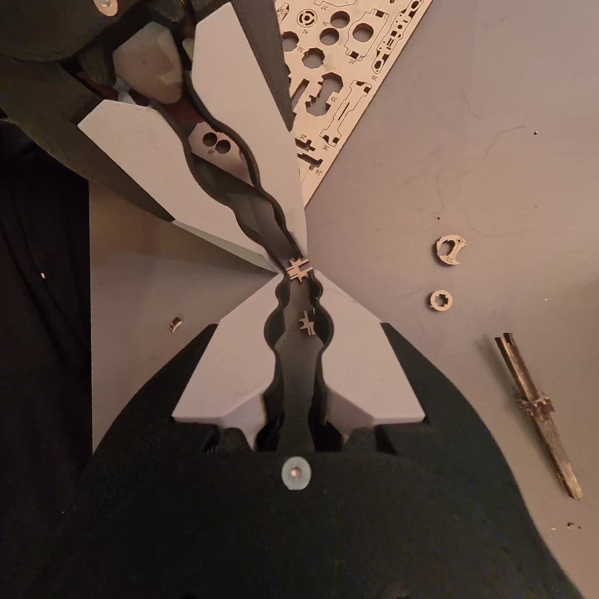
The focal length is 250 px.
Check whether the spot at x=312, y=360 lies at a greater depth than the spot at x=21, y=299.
No.
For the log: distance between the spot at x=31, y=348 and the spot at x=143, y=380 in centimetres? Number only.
10
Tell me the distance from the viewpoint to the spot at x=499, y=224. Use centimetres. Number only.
15
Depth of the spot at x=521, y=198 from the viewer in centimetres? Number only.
15
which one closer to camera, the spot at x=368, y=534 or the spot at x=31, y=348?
spot at x=368, y=534
